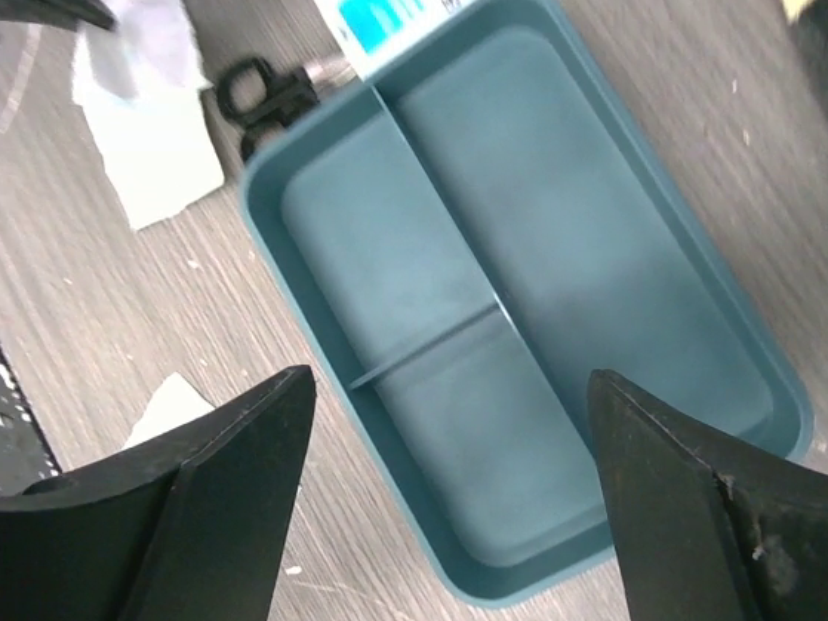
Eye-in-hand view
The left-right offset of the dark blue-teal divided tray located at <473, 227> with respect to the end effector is 0.9 centimeters right.
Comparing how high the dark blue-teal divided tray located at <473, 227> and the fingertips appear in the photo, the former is higher.
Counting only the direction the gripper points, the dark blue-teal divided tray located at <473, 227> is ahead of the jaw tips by 11.2 centimeters.
